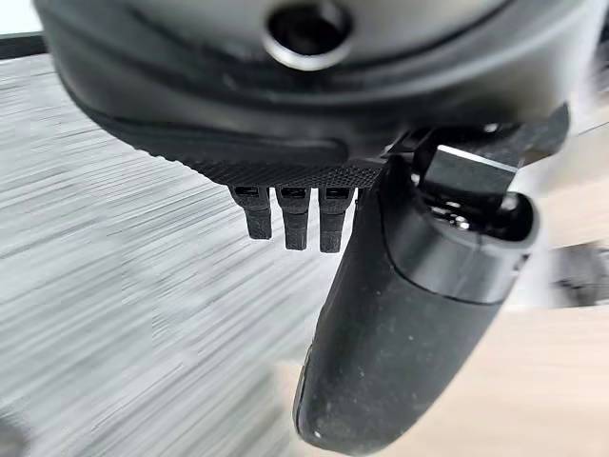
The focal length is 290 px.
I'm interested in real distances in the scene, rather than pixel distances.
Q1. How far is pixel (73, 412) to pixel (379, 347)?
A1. About 534mm, straight-line.

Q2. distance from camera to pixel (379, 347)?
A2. About 61mm from the camera.

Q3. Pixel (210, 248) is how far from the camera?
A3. 519mm, roughly.

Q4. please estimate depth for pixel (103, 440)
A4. Maybe 408mm.

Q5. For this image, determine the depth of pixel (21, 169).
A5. Roughly 406mm from the viewpoint.

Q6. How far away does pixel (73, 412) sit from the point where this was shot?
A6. Estimated at 397mm.

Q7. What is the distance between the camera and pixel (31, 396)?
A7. 377mm or so.

